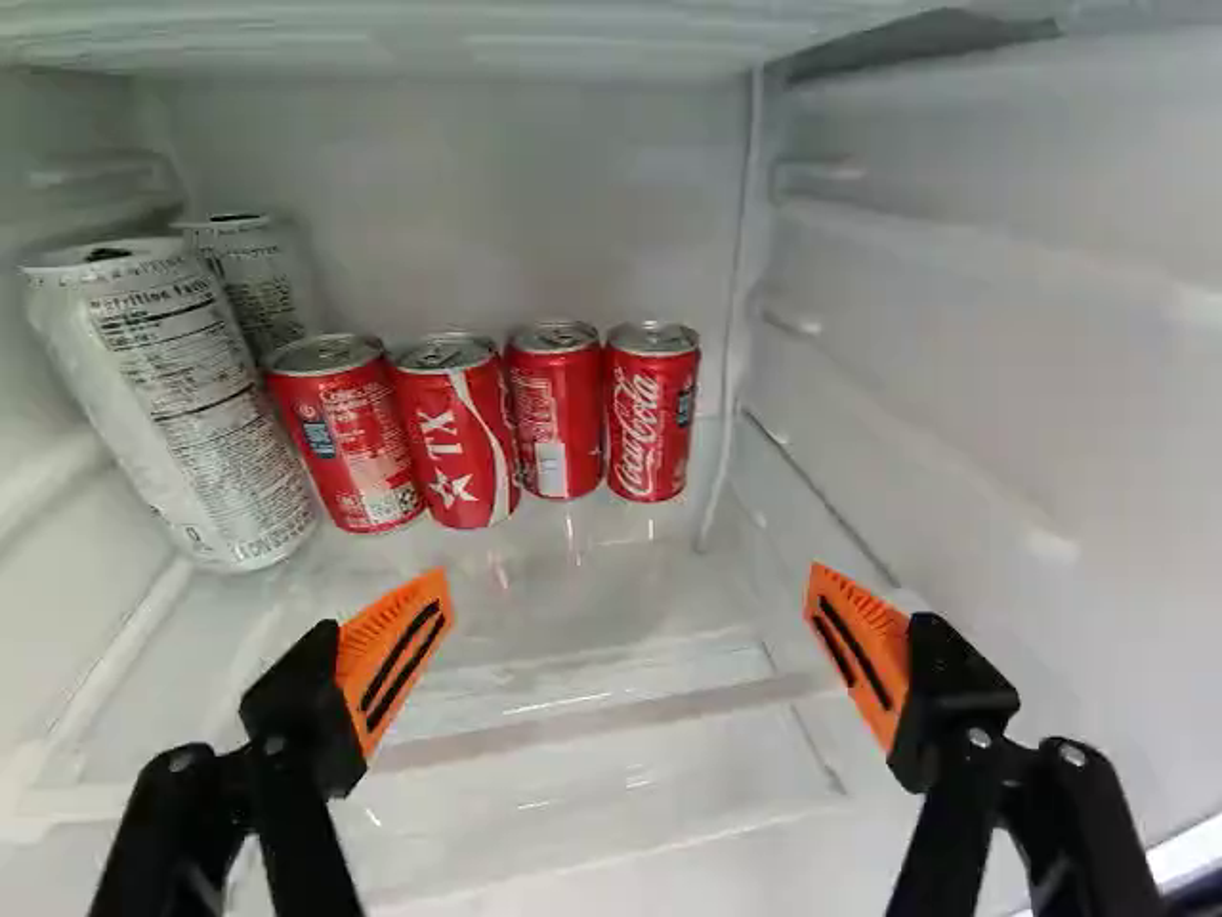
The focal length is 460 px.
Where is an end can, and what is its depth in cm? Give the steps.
Pixel: (655, 413)
Opposite edges: (652, 321), (652, 503)
Span in the image = 503 − 321 = 182 px
Physical span ≈ 11.3 cm
Depth = focal length × physical span ÷ span in the image = 460 × 11.3 ÷ 182 = 28.6 cm
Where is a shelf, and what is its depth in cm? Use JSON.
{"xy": [554, 669], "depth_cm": 39.1}
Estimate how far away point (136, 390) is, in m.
0.180
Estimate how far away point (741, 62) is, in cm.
21.5
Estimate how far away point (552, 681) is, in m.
0.384
